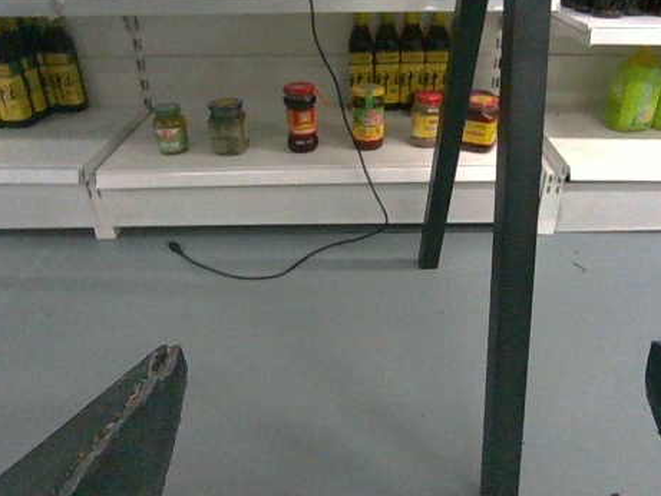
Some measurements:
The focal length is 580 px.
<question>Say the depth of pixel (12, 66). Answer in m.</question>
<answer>1.31 metres</answer>
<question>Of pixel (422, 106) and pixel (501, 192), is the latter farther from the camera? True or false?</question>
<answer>false</answer>
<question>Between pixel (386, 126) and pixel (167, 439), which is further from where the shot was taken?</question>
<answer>pixel (386, 126)</answer>
